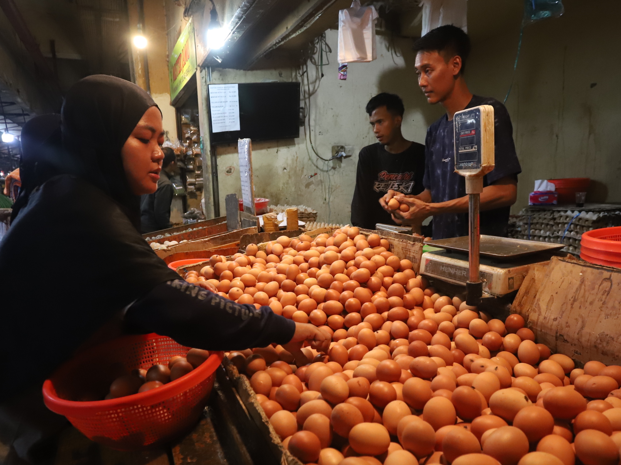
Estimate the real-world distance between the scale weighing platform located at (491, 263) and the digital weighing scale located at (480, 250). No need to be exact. 6 cm
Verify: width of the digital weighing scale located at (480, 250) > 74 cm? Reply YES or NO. NO
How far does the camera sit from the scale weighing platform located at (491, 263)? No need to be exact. 146 cm
